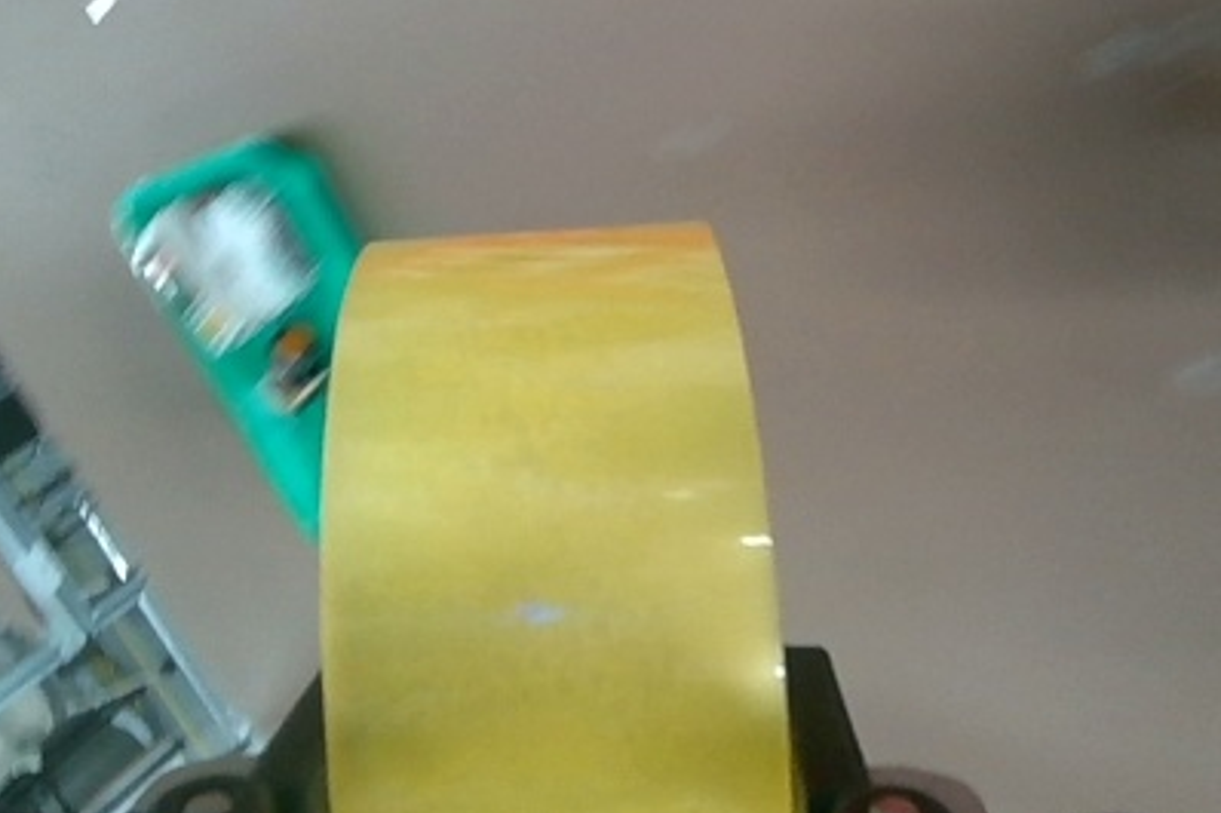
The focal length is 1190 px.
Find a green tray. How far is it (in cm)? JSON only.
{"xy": [283, 440], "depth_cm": 94.5}
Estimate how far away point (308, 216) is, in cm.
74.5
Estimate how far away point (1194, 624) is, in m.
0.51
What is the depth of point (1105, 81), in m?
0.41
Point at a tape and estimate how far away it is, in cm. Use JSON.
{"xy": [550, 599], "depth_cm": 12.6}
